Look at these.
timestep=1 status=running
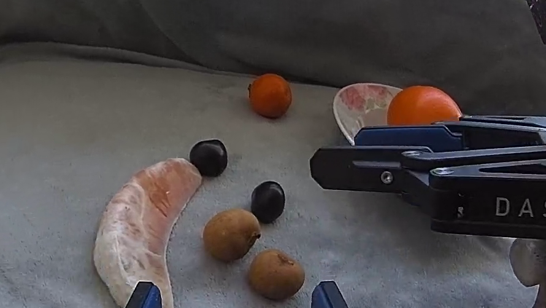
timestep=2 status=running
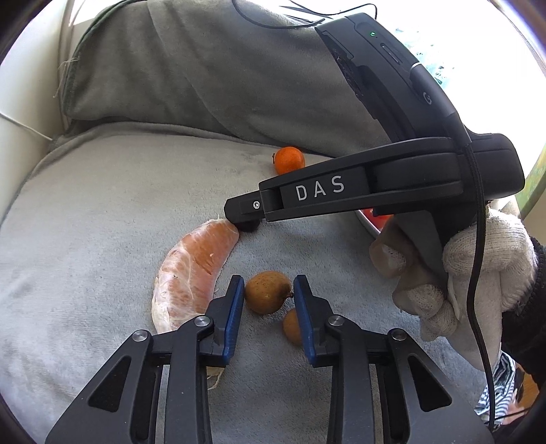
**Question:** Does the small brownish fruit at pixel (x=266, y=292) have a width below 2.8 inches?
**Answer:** Yes

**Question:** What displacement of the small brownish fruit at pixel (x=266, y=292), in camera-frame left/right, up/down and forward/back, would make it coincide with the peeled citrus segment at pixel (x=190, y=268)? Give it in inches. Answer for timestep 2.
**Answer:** 1.8 to the left, 0.5 up and 0.1 forward

